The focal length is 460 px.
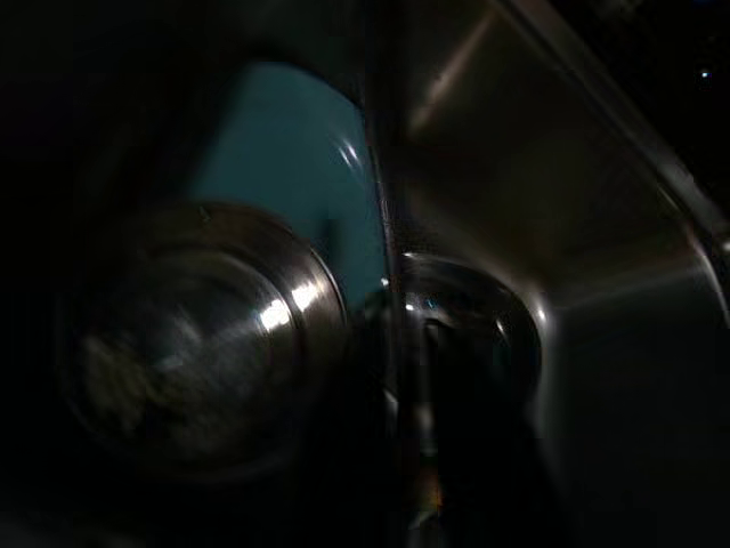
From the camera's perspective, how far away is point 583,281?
0.45 m

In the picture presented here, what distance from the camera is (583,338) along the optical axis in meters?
0.44

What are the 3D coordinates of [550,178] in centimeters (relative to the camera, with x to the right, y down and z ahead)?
(15.7, -7.3, 39.1)

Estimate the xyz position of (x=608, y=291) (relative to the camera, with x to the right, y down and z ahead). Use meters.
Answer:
(0.230, 0.026, 0.432)

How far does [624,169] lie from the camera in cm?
36.9

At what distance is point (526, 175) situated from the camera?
39.6 cm

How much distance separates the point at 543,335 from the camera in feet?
1.54

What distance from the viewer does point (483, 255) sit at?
18.02 inches

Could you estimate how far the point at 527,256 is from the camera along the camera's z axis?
0.46m

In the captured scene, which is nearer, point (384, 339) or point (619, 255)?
point (384, 339)

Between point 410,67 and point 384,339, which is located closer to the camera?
point 384,339

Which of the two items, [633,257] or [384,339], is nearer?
[384,339]

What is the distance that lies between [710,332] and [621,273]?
0.08 m

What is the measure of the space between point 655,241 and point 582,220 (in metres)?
0.06

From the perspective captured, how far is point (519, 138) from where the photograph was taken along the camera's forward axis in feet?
1.22

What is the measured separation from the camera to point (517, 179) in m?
0.40

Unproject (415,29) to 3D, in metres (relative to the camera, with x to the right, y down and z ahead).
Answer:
(0.035, -0.166, 0.324)

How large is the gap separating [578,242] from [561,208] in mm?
44

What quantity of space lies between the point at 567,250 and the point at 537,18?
0.704 feet

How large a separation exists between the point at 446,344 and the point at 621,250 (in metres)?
0.40

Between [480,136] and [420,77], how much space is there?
0.07m
